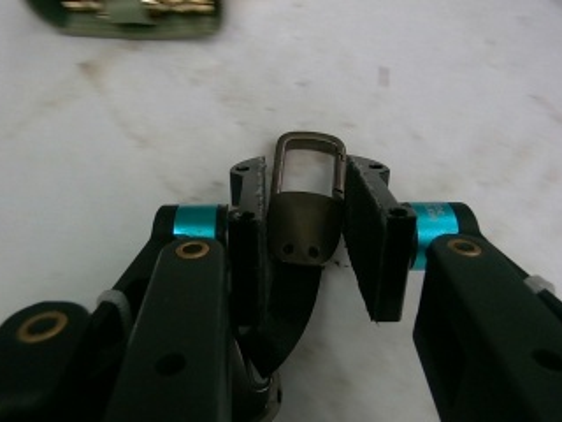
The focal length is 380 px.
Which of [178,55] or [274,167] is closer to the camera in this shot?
[274,167]

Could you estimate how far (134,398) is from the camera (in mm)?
43

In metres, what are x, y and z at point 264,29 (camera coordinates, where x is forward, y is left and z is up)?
(0.138, 0.006, 0.066)

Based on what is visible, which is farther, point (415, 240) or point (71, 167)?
point (71, 167)

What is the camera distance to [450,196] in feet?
0.389

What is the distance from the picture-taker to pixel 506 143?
0.126m

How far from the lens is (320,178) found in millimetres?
110

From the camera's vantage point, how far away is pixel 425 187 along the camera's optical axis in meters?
0.119

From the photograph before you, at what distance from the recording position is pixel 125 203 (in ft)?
0.367

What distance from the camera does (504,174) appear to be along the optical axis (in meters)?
0.122

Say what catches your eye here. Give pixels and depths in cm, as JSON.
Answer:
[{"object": "fob", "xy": [306, 225], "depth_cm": 9.8}]

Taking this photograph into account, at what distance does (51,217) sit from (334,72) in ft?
0.333

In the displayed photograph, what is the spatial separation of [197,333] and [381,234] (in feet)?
0.135

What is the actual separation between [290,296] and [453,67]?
10.3 centimetres

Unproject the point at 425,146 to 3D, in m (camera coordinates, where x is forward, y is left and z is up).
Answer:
(0.124, -0.047, 0.021)

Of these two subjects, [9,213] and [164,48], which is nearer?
[9,213]

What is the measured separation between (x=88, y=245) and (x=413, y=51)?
127mm

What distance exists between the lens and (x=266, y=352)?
86 millimetres
